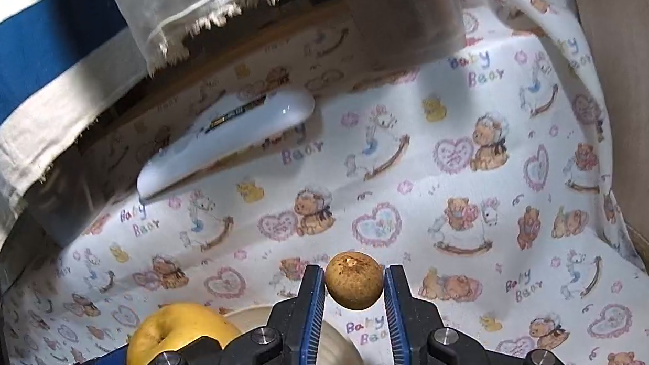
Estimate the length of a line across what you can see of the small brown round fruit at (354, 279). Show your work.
Physical size ~ 2.4 cm
Endpoints: (354, 250), (354, 310)
Size in the image = 310 - 250 = 60 px
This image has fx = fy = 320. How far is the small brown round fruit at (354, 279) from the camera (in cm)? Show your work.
Depth = focal length * physical size / size in the image = 320 * 2.4 / 60 = 12.8 cm
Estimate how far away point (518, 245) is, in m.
0.21
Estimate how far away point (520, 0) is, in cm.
17.8
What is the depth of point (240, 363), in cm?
6.4
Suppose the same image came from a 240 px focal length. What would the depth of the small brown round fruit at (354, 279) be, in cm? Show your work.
Depth = focal length * physical size / size in the image = 240 * 2.4 / 60 = 9.6 cm
